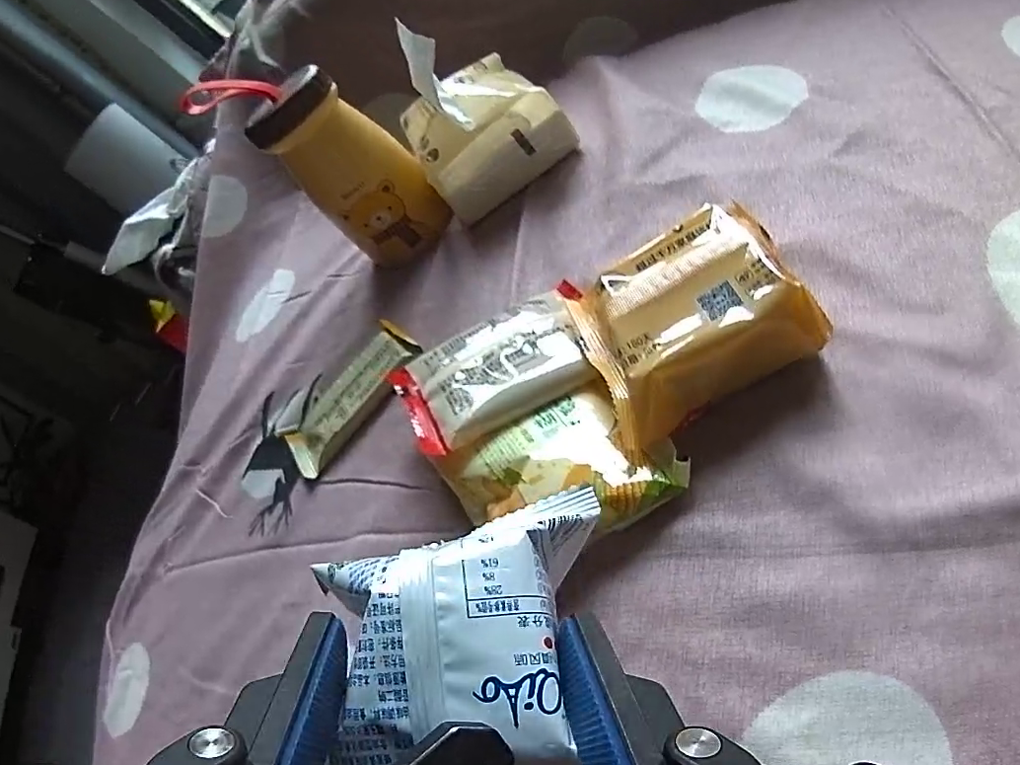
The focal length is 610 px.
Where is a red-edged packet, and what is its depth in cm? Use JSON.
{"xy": [522, 359], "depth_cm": 24.0}
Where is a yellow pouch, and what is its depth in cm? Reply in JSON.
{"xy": [702, 310], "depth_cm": 18.7}
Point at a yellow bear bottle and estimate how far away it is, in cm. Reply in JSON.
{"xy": [352, 167], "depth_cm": 32.9}
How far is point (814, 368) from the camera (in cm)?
18.0
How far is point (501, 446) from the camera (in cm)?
22.6
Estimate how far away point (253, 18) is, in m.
0.484
